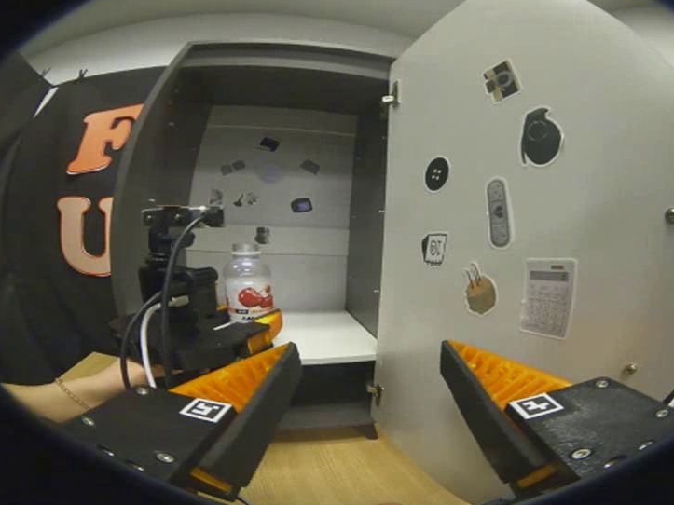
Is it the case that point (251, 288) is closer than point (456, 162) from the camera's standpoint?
No

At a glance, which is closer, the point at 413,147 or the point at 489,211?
the point at 489,211

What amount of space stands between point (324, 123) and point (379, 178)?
360 millimetres

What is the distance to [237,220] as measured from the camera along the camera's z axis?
0.668 meters

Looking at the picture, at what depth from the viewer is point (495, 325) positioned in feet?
0.623

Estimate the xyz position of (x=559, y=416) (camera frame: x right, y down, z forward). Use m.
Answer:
(0.060, 0.055, 0.053)

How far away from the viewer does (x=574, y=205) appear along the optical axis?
0.126 meters

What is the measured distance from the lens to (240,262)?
416mm

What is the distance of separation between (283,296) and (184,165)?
0.413 metres

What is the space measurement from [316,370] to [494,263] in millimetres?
665

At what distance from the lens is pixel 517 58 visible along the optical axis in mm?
150

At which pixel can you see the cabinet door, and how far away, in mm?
(608, 170), 100 mm

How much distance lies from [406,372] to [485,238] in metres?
0.226

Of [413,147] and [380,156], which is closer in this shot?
[413,147]

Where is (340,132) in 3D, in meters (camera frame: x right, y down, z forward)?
(0.005, -0.366, 0.743)

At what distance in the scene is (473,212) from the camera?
224 mm

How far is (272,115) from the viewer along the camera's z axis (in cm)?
68.4

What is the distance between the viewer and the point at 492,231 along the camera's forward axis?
0.200 m
